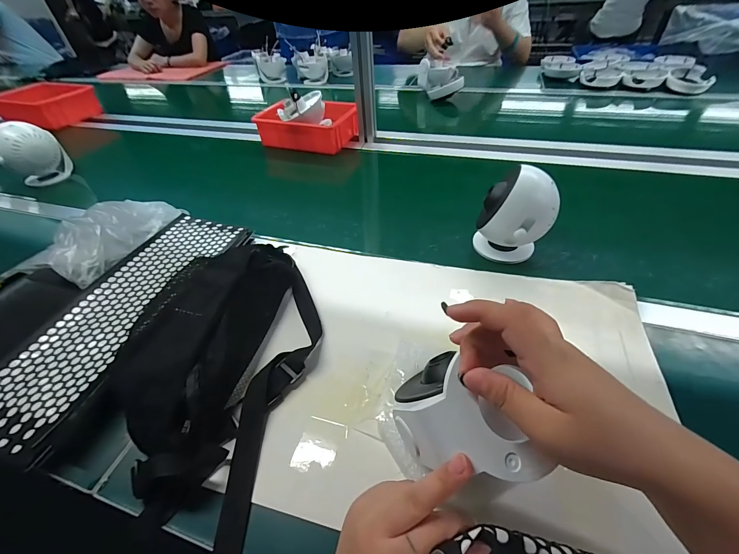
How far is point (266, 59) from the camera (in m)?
1.313
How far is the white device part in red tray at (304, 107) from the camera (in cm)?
81.9
